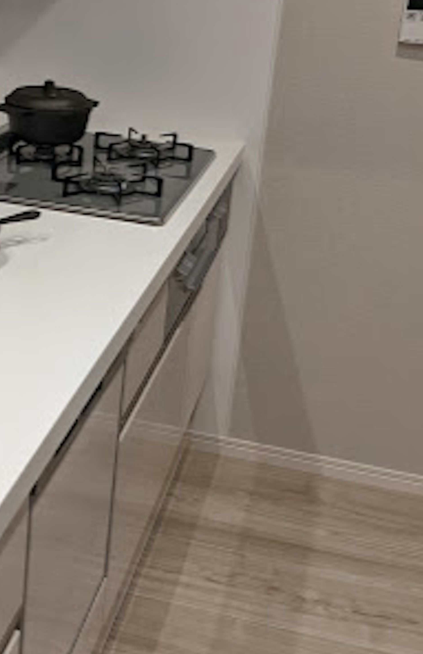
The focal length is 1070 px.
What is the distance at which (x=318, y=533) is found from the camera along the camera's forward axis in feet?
9.42

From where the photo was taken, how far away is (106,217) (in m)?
2.07

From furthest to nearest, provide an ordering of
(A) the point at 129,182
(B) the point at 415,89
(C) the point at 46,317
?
(B) the point at 415,89, (A) the point at 129,182, (C) the point at 46,317

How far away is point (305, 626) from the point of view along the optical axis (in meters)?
2.53

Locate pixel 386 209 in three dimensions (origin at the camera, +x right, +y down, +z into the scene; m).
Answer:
(0.46, -0.31, 2.79)

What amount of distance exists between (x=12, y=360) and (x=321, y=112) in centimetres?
150

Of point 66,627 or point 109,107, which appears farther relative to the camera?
point 109,107

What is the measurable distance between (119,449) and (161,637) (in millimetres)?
697

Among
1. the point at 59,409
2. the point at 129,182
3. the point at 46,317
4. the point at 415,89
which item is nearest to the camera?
the point at 59,409

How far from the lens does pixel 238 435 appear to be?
3.14 meters

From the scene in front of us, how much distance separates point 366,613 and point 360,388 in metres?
0.64

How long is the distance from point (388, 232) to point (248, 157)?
1.37ft

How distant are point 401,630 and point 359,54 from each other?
1372 millimetres

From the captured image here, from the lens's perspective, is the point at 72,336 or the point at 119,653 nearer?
the point at 72,336

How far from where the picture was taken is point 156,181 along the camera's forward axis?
2.26 meters

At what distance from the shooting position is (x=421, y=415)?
3.00 meters

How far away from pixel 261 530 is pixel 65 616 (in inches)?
46.1

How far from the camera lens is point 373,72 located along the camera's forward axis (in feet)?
8.71

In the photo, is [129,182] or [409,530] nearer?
[129,182]

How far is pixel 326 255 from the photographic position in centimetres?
286

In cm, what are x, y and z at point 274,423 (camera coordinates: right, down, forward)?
(18, 27, 310)

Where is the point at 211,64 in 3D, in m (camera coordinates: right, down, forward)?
(0.00, -0.67, 2.69)

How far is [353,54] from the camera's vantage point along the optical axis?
2644mm
